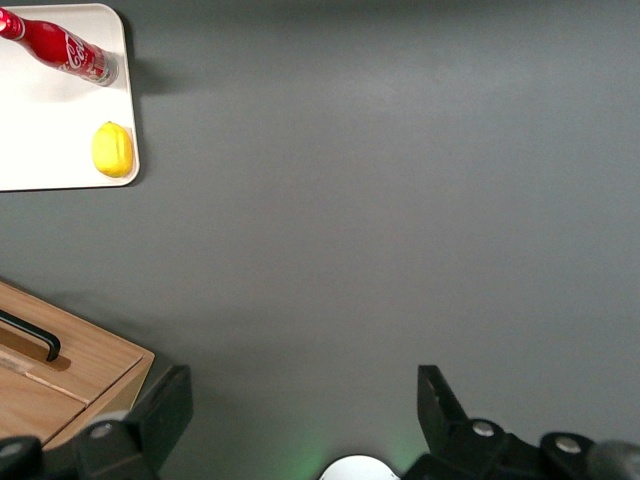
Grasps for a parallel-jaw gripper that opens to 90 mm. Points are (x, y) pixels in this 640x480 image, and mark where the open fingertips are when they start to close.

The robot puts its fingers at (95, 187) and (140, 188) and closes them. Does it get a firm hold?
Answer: No

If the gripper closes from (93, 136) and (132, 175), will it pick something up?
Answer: Yes

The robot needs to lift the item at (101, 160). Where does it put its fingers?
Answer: [[89, 147], [140, 149]]

